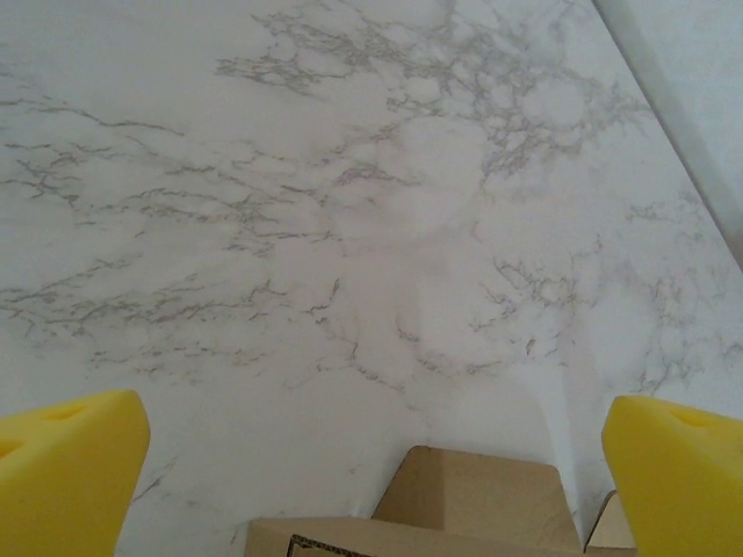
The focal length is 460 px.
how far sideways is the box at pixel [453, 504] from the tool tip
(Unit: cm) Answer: Right: 4.1 cm.
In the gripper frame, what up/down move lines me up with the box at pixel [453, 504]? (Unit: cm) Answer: Down: 14.5 cm.
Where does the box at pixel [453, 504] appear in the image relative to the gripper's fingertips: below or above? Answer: Below.
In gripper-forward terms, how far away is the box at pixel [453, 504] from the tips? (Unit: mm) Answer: Around 78 mm.
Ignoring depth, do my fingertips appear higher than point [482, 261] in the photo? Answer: No.
